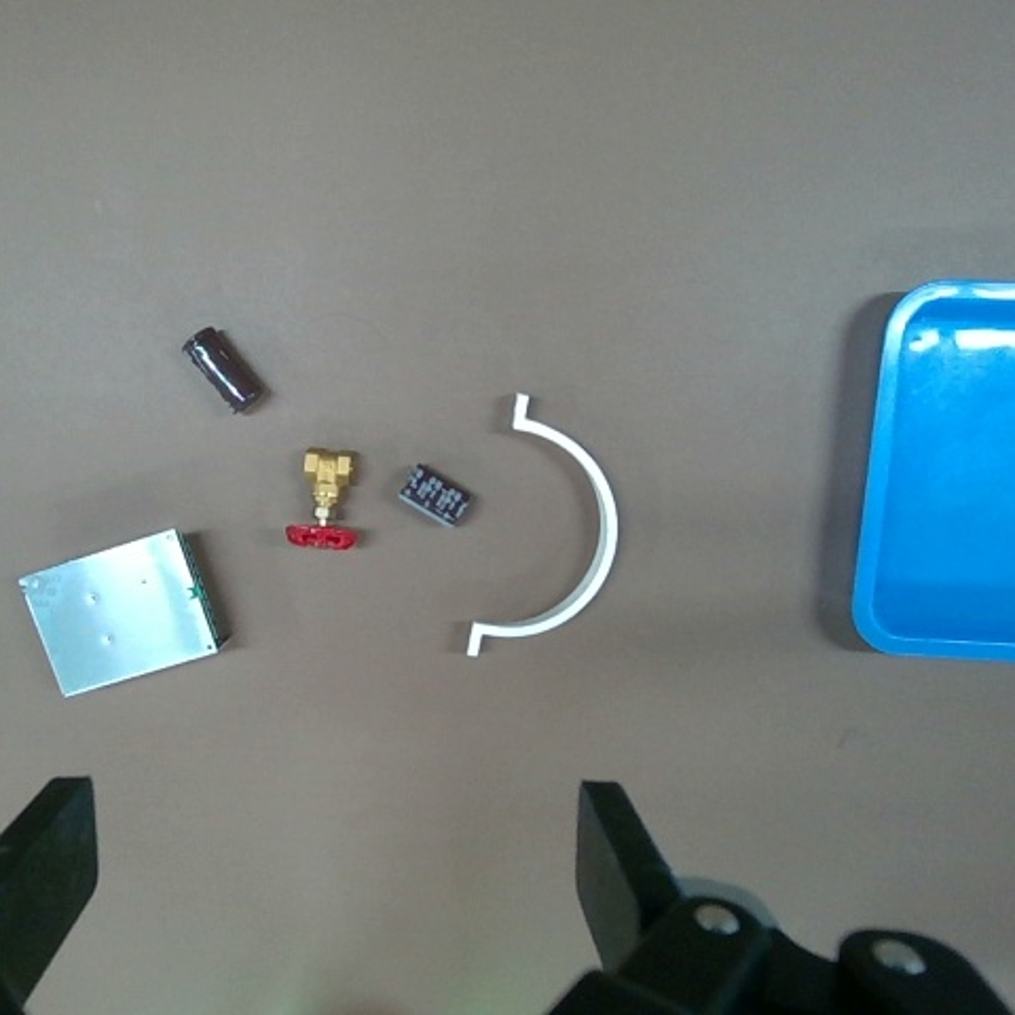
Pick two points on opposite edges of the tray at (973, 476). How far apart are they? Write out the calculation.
Actual span ~ 26.2 cm
Edges: (954, 282), (954, 656)
Apparent span = 656 - 282 = 374 px
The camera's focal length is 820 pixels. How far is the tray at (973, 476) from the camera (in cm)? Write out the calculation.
Depth = focal length * actual span / apparent span = 820 * 26.2 / 374 = 57.4 cm
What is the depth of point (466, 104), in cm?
58.5
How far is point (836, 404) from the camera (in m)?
0.597
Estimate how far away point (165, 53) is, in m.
0.593
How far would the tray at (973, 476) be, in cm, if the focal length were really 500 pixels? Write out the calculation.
Depth = focal length * actual span / apparent span = 500 * 26.2 / 374 = 35.0 cm
